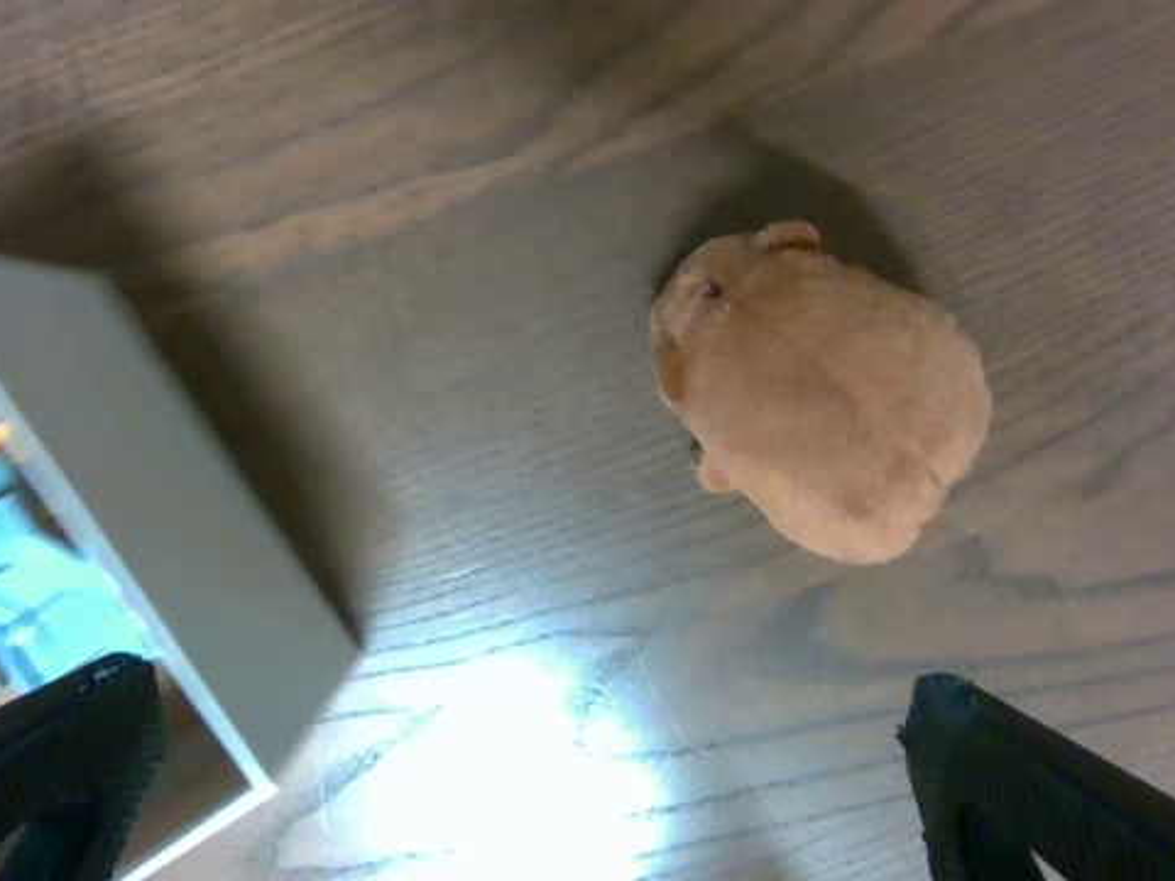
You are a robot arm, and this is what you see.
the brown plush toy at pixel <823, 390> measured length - 11 cm
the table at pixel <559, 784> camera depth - 32 cm
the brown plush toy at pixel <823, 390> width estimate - 8 cm
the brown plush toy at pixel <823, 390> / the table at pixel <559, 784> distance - 19 cm
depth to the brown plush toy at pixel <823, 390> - 22 cm
